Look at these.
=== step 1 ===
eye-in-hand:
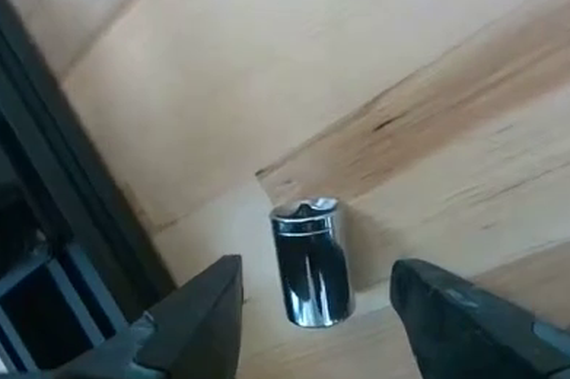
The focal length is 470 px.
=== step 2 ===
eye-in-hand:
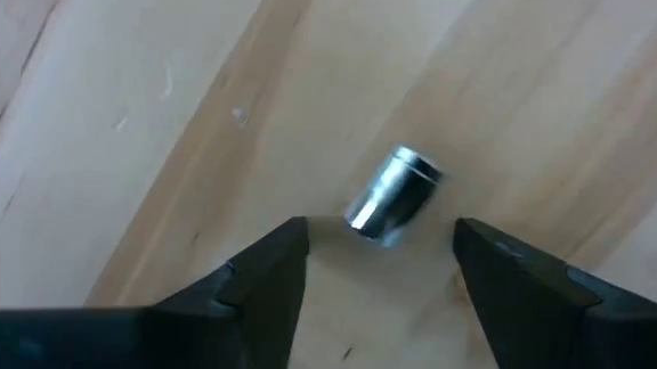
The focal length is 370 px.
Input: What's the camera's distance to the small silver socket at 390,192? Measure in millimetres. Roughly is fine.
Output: The small silver socket at 390,192 sits about 100 mm away.
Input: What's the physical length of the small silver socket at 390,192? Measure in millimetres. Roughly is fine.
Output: Roughly 27 mm.
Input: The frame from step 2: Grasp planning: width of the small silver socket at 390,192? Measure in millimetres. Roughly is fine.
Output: 15 mm wide.
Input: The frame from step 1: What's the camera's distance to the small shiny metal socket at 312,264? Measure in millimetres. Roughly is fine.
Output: About 101 mm from the camera.
